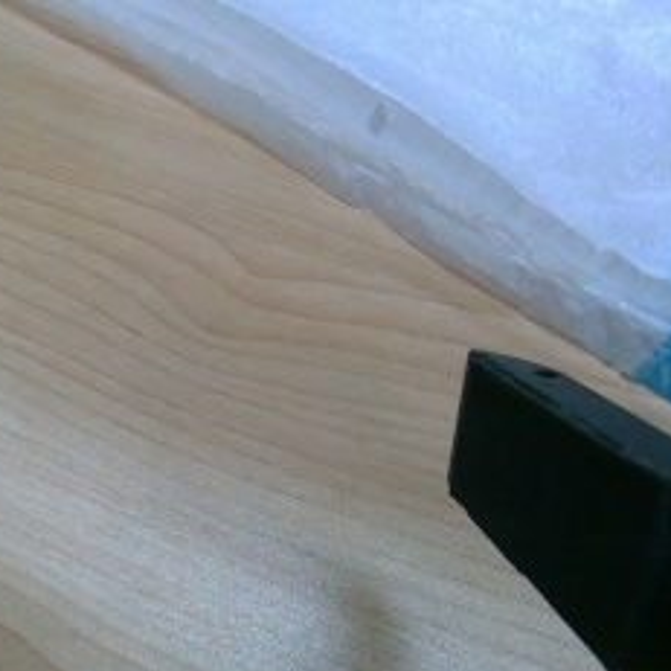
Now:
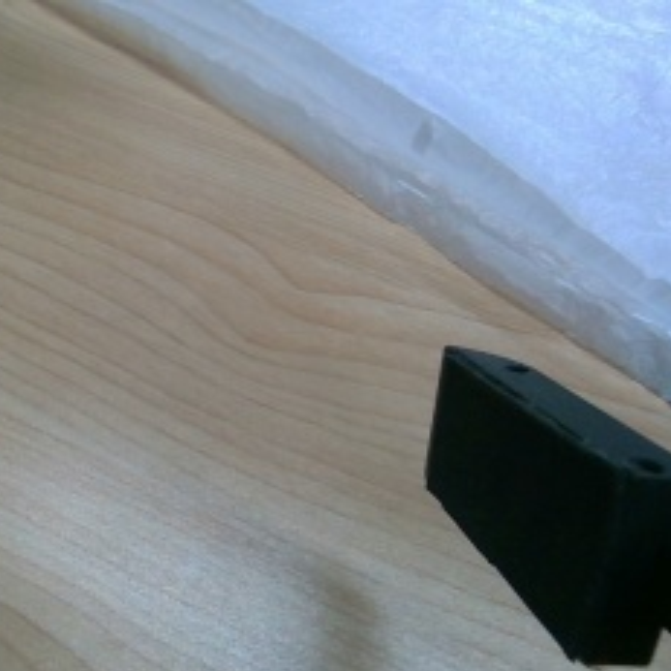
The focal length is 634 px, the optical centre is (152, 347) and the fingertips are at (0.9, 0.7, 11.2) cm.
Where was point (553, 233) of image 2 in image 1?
[506, 210]
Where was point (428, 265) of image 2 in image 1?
[384, 247]
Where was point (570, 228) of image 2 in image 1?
[523, 204]
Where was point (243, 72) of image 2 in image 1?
[201, 62]
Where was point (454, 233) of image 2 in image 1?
[410, 215]
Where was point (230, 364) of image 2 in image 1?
[187, 354]
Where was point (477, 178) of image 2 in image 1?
[432, 159]
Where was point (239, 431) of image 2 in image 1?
[195, 419]
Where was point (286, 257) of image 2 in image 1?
[243, 245]
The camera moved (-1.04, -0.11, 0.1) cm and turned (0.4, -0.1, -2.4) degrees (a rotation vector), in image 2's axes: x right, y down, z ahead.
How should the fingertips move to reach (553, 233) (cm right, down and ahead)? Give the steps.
Same point in image 1: (506, 210)
Lens distortion: small
Without the rotation = (506, 210) rotated by (-0.4, 0.1, 2.4) degrees = (512, 229)
Shift in x = 512 − 553 = -41 px
Pixels from centre = 512 − 152 = 360 px
Depth = (focal length × move right − pixels from centre × move ahead) / shift = (634 × (-1.04) − 360 × 0.1) / (-41) = (-659.36 − 36) / (-41) = -695.36 / (-41) = 17.0 cm
Right of the camera ≈ 10.9 cm
Down from the camera ≈ -3.1 cm
Offset = (right, down, depth) − fingertips = (10.9, -3.1, 17.0) − (0.9, 0.7, 11.2) = (10.0, -3.8, 5.8) cm
If I closed now, would that point be between the fingertips? no
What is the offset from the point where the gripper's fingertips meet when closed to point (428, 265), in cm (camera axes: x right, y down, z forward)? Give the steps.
Same point in image 1: (384, 247)
Lens distortion: small
Without the rotation = (384, 247) rotated by (-0.4, 0.1, 2.4) degrees = (389, 261)
Shift in x = 389 − 428 = -39 px
Pixels from centre = 389 − 152 = 237 px
Depth = (focal length × move right − pixels from centre × move ahead) / shift = (634 × (-1.04) − 237 × 0.1) / (-39) = (-659.36 − 23.7) / (-39) = -683.06 / (-39) = 17.5 cm
Right of the camera = (x − centre x) × depth / focal length = (428 − 152) × 17.5 / 634 = 7.6 cm
Down from the camera = (y − centre y) × depth / focal length = (265 − 347) × 17.5 / 634 = -2.3 cm
Offset = (right, down, depth) − fingertips = (7.6, -2.3, 17.5) − (0.9, 0.7, 11.2) = (6.7, -3.0, 6.3) cm
If I closed now, would that point be between the fingertips? no
